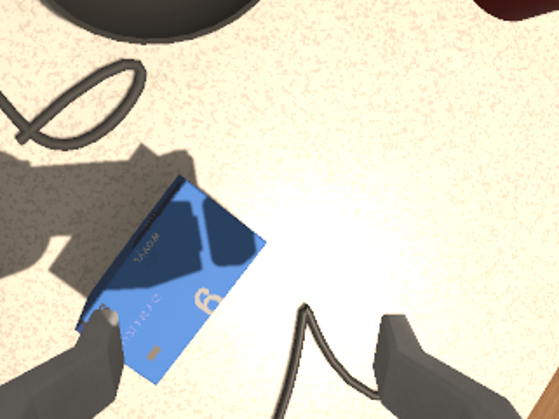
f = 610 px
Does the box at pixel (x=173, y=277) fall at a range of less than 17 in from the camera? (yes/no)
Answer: Yes.
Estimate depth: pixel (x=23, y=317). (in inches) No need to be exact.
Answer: 12 in.
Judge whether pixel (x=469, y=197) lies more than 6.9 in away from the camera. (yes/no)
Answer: Yes.
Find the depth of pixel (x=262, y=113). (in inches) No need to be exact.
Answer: 13 in.
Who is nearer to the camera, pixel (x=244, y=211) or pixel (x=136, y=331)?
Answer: Pixel (x=136, y=331).
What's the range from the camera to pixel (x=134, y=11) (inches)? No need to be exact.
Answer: 12 in.
